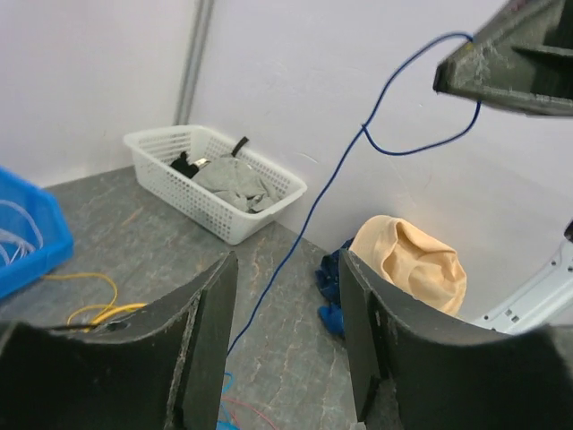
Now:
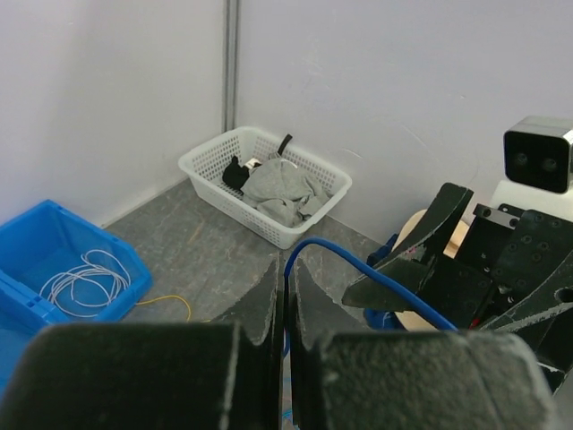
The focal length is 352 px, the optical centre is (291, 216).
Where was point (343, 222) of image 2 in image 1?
[293, 230]
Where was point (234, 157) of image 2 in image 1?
[183, 153]
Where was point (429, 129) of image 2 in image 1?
[387, 135]
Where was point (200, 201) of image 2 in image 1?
[140, 188]
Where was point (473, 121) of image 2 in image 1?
[428, 128]
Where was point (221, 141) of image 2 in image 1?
[172, 133]
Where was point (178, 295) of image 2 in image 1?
[103, 274]
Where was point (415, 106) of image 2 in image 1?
[376, 111]
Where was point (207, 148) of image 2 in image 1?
[156, 134]
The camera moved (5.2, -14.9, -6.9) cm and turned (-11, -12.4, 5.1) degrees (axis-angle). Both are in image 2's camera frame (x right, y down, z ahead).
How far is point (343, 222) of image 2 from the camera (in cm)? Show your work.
Same point in image 1: (293, 230)
Lens distortion: small
Corrected for the turn = (293, 230) rotated by (11, 12.4, -5.1) degrees = (369, 158)
Parallax in y = 158 - 222 = -64 px
Pixels from centre = 158 - 216 = -58 px
Depth = (focal length · move down - pixels from centre · move ahead) / parallax = (352 · (-14.9) - (-58) · (-6.9)) / (-64) = (-5244.8 - 400.2) / (-64) = -5645 / (-64) = 88.2 cm
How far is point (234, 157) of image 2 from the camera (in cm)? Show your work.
Same point in image 1: (183, 153)
Lens distortion: small
Corrected for the turn = (183, 153) rotated by (11, 12.4, -5.1) degrees = (251, 91)
Parallax in y = 91 - 157 = -66 px
Pixels from centre = 91 - 216 = -125 px
Depth = (focal length · move down - pixels from centre · move ahead) / parallax = (352 · (-14.9) - (-125) · (-6.9)) / (-66) = (-5244.8 - 862.5) / (-66) = -6107.3 / (-66) = 92.5 cm
